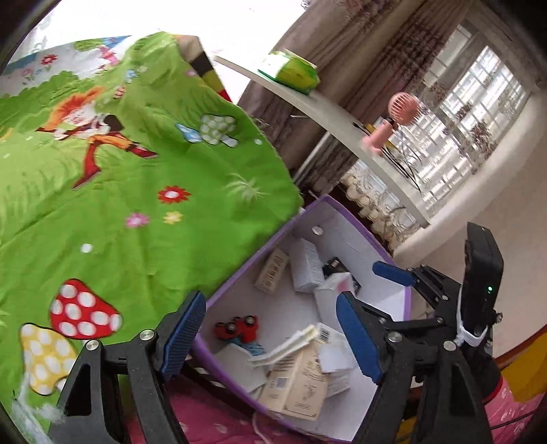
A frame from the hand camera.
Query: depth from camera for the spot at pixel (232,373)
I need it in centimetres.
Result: 21 centimetres
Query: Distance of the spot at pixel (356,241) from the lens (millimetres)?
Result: 360 millimetres
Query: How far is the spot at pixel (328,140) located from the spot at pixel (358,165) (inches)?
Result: 37 inches
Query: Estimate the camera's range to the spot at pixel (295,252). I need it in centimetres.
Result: 36 centimetres
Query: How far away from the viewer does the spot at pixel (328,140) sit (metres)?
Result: 0.68 metres
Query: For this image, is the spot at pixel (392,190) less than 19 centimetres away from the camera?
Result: No
